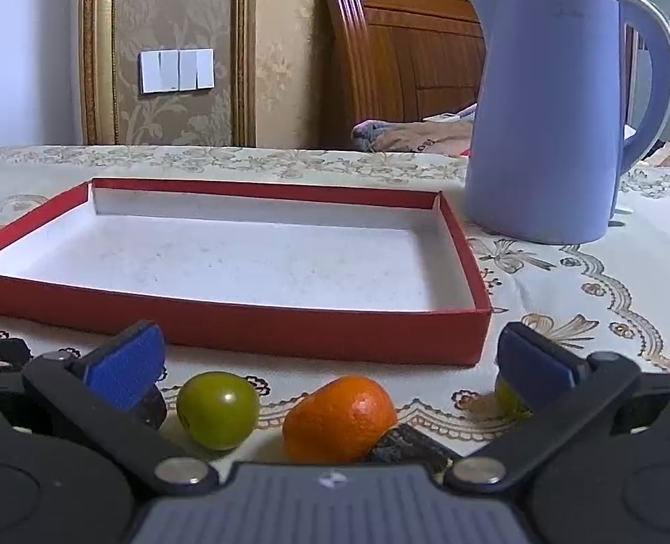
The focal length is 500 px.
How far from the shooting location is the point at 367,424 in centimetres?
18.3

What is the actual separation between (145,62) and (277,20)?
0.40 meters

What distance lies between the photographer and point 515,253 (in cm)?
40.4

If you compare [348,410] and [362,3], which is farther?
[362,3]

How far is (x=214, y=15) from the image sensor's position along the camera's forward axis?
40.69 inches

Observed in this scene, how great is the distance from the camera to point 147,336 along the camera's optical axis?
0.12 meters

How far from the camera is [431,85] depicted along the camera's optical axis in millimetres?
1473

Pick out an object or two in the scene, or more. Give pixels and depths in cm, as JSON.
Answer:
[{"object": "small orange", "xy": [337, 417], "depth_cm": 18.4}, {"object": "blue kettle", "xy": [549, 110], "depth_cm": 39.4}, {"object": "green fruit", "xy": [218, 411], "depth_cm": 19.7}]

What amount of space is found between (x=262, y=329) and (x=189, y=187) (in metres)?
0.23

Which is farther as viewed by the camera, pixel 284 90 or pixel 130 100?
pixel 284 90

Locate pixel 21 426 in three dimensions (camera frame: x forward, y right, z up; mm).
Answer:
(80, -59, -31)

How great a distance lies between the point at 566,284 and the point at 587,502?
0.33m

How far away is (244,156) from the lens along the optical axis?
671mm

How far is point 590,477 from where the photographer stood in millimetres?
55

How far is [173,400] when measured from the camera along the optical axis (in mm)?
235

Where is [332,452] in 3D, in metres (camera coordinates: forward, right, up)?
(0.181, -0.001, -0.068)

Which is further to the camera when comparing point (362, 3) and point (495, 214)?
point (362, 3)

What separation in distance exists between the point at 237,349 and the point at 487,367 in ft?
0.45
